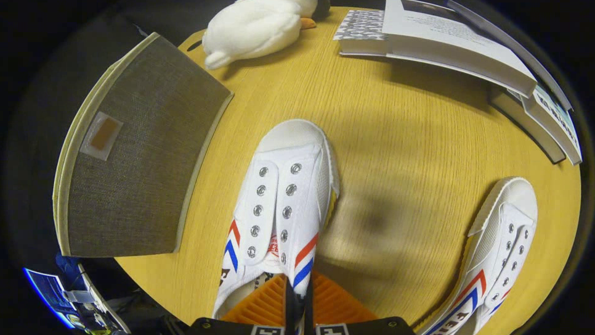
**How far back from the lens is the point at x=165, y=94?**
roughly 16.4 cm

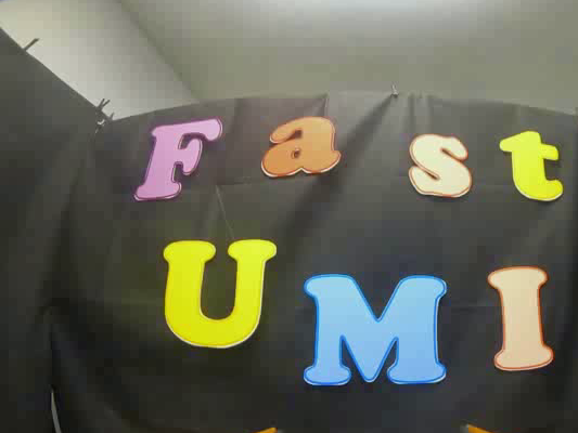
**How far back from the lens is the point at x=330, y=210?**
roughly 96.6 cm

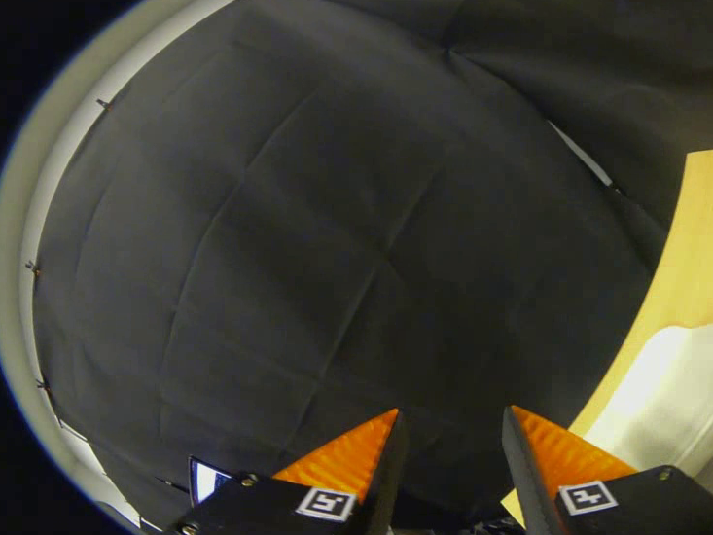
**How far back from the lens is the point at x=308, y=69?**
roughly 65.6 cm

